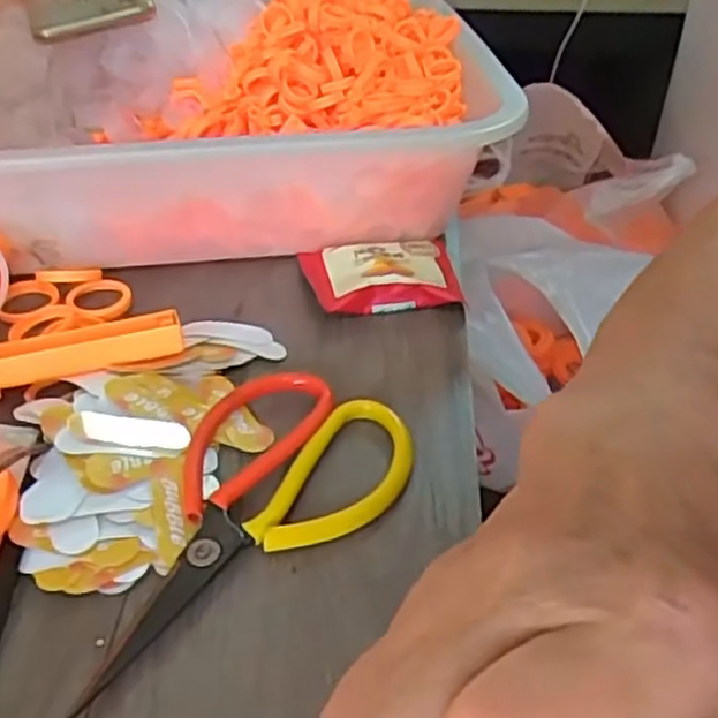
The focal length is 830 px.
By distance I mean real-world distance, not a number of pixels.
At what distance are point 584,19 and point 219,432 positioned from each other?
0.77 meters

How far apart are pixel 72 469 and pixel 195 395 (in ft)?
0.23

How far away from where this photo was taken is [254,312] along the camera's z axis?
442 millimetres

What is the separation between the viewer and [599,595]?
0.461ft

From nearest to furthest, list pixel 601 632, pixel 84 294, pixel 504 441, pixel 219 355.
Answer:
pixel 601 632, pixel 219 355, pixel 84 294, pixel 504 441

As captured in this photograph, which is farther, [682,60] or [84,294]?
[682,60]

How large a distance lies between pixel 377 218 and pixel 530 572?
1.137 ft

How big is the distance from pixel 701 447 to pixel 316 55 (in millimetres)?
411

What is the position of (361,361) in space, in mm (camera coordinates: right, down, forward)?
(1, 1, 416)

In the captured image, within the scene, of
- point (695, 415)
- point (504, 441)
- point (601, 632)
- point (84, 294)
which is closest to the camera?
point (601, 632)

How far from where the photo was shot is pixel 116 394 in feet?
1.18

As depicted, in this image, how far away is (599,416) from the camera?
0.21 meters

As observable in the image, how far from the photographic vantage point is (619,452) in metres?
0.20

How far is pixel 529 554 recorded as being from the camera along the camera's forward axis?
0.15 m

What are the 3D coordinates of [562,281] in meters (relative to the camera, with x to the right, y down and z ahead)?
(0.148, -0.056, 0.602)

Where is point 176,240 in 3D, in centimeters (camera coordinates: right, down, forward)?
(-10.3, -6.7, 46.1)

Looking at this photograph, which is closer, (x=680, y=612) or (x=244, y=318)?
(x=680, y=612)

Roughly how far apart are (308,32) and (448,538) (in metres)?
0.35

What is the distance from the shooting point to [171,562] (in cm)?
31.4

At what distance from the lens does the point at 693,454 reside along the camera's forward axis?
7.68 inches

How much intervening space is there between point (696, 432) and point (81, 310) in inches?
13.07

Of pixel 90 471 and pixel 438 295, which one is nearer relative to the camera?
pixel 90 471

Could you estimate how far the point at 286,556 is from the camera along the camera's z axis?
320 mm
